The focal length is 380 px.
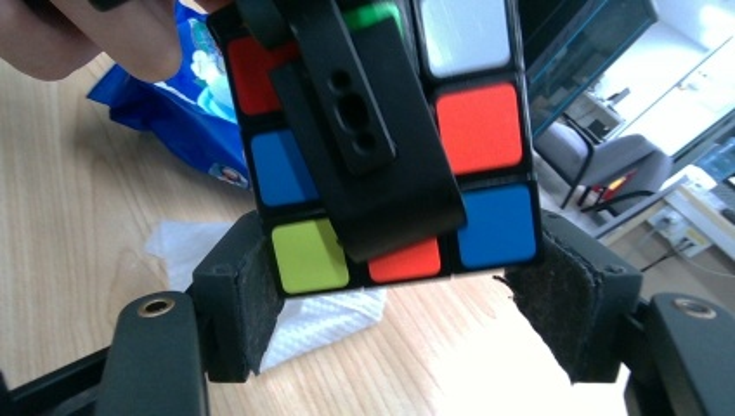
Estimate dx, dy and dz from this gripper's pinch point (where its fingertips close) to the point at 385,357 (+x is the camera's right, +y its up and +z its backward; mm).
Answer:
(1, -73, -87)

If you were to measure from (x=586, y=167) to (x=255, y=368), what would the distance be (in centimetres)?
324.2

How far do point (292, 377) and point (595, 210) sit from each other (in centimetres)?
379.0

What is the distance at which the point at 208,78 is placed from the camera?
23.6 centimetres

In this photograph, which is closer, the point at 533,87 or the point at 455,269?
the point at 455,269

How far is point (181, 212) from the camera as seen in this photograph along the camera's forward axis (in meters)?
0.193

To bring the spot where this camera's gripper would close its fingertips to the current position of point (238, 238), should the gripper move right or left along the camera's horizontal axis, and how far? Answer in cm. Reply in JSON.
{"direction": "left", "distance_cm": 4.0}

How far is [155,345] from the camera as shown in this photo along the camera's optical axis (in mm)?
65

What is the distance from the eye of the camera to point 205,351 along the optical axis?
7.6 centimetres

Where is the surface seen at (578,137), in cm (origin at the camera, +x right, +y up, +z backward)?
(164.9, 54.4, -291.7)

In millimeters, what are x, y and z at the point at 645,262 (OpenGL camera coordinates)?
(967, -191, -1294)

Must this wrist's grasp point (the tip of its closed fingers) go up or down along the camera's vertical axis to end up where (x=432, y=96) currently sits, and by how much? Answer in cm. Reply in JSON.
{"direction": "up", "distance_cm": 2.5}

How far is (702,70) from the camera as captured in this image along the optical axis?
11.433 ft

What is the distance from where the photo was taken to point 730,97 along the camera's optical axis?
3388mm

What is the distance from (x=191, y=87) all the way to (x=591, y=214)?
3.778m

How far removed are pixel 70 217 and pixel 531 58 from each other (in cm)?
142.8

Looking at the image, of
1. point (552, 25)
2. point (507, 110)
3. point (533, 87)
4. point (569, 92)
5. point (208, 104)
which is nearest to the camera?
point (507, 110)

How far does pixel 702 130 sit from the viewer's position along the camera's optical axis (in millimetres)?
3503

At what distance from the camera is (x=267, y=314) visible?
9.3 cm

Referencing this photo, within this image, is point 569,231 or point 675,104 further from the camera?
point 675,104

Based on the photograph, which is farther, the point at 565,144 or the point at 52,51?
the point at 565,144

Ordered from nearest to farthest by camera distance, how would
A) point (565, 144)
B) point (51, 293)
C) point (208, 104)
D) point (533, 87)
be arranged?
point (51, 293)
point (208, 104)
point (533, 87)
point (565, 144)

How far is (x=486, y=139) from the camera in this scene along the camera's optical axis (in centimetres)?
6.3

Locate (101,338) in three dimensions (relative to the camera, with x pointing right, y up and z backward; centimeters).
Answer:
(-9.6, -4.8, -13.5)

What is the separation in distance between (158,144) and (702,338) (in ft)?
0.789

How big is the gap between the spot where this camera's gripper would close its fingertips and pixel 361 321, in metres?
0.110

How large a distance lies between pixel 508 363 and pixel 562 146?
305.4 cm
